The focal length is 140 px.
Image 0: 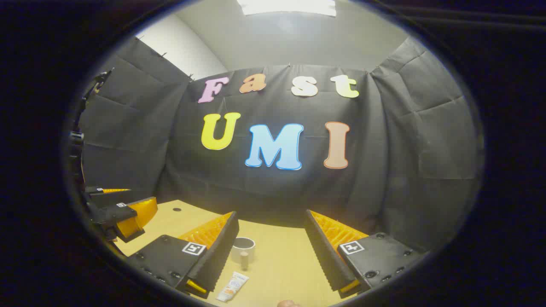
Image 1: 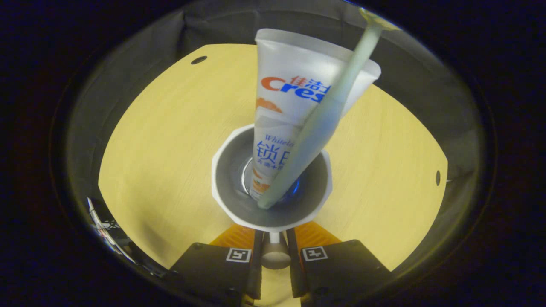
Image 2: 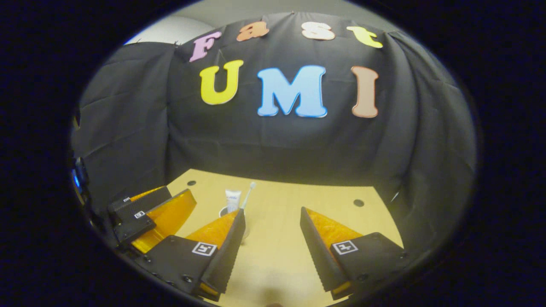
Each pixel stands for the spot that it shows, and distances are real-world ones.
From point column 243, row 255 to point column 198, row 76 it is 1.132 m.
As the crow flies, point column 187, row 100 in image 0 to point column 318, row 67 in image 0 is 1.403 m.
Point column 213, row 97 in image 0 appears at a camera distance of 1.088 m.
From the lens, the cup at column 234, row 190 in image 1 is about 0.108 m away.
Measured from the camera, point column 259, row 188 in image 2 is 0.661 m away.
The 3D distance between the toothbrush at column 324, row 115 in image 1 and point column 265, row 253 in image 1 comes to 0.094 m.
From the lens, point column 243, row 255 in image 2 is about 0.300 m away.
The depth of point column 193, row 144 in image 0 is 0.993 m.
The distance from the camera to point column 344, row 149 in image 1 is 0.194 m.
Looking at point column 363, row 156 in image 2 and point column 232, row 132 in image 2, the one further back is point column 232, row 132 in image 2.
